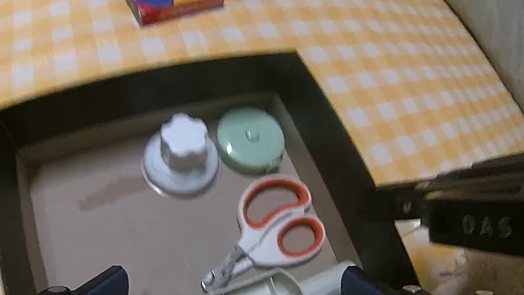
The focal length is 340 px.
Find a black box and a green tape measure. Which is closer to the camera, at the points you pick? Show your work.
Black box: pixel (12, 188), depth ≈ 16.0 cm
Green tape measure: pixel (250, 140), depth ≈ 23.4 cm
Compare the depths: 16.0 < 23.4
Closer to the camera: black box
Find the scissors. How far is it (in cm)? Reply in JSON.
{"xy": [276, 228], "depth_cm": 21.8}
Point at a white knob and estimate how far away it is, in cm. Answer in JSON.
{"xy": [184, 152], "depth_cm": 19.5}
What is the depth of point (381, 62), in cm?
32.7
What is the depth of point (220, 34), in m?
0.289
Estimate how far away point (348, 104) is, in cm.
29.0
